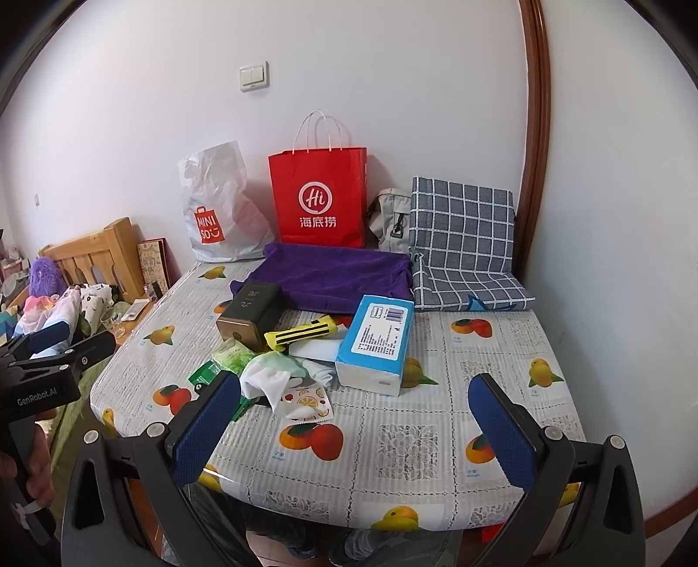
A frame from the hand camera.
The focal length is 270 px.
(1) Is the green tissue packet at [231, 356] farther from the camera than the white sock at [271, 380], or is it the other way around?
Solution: the green tissue packet
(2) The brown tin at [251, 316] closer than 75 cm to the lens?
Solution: yes
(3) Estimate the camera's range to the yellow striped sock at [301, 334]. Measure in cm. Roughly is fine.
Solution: 39 cm
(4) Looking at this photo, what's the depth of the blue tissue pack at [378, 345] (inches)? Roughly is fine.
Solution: 15 in
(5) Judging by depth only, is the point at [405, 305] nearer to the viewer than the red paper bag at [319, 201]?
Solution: yes
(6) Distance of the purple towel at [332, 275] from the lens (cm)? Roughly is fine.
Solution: 62 cm
